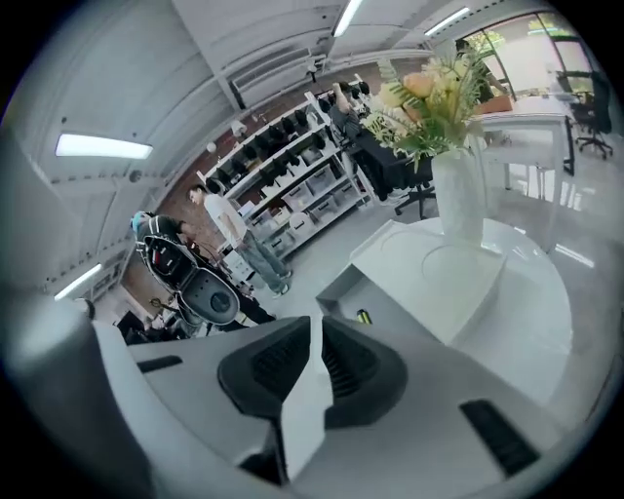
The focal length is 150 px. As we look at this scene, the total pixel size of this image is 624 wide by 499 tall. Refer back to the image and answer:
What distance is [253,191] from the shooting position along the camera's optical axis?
2.388 metres

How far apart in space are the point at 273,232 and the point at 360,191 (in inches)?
59.58

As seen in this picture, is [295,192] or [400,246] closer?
[400,246]

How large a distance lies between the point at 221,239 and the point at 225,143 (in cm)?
180.0

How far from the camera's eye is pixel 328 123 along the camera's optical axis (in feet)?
5.815

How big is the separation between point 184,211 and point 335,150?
2976 mm

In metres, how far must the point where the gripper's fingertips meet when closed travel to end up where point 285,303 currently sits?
1.690

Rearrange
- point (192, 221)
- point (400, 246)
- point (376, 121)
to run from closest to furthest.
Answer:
point (376, 121), point (400, 246), point (192, 221)

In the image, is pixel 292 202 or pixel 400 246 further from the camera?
pixel 292 202

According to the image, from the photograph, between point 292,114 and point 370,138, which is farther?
point 292,114

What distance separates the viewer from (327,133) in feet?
6.004

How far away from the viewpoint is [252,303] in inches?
47.15

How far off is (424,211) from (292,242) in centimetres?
185.3

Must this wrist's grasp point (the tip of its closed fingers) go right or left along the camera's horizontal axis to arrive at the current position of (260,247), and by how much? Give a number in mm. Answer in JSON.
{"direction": "left", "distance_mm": 691}

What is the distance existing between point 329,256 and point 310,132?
5.873 ft

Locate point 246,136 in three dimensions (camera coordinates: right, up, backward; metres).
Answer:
(-1.040, 1.606, -1.754)

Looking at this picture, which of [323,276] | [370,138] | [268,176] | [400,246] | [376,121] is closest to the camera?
[376,121]

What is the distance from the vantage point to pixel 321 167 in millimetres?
2109

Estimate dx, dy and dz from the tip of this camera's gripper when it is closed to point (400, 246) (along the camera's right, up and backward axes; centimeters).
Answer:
(16.0, 5.1, -13.9)

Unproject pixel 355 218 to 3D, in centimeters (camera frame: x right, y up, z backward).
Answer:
(60.2, 40.8, -219.8)

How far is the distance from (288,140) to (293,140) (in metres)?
0.121

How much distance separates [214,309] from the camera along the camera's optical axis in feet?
3.044

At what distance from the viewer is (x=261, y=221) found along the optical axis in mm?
2053

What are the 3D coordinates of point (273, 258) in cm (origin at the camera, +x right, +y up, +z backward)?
(-57.6, -18.3, -191.3)

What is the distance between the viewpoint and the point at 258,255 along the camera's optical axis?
161.5 cm

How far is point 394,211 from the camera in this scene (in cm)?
172.9

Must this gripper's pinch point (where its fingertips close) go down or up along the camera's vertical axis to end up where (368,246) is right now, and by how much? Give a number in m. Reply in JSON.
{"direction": "up", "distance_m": 0.051}
